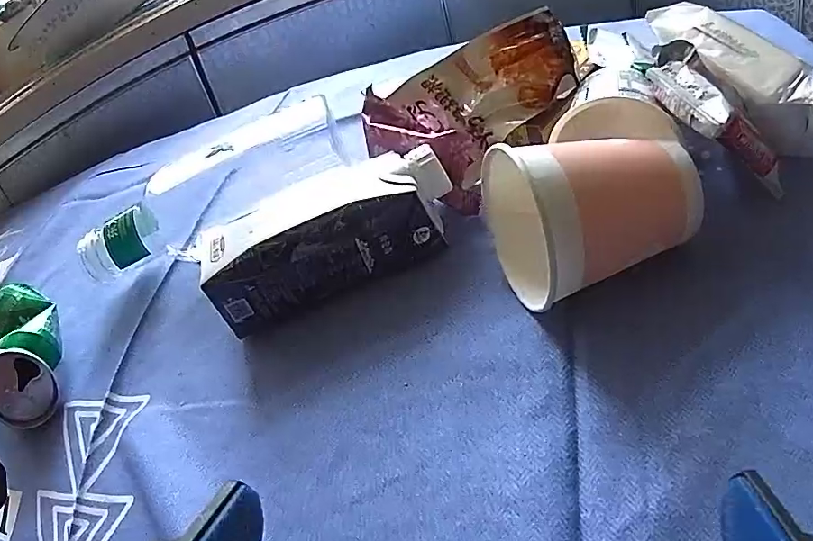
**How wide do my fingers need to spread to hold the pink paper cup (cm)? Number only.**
6

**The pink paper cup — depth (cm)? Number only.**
20

